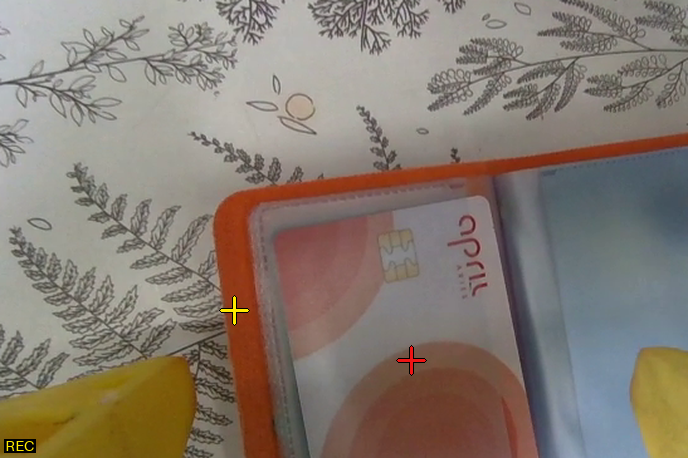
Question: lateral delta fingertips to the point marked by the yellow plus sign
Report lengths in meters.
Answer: Left by 0.038 m

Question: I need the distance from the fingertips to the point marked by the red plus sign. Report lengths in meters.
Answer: 0.017 m

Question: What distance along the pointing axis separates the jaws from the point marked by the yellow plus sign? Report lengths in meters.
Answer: 0.015 m

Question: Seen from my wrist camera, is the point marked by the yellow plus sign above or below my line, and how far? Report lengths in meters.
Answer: Up by 0.003 m

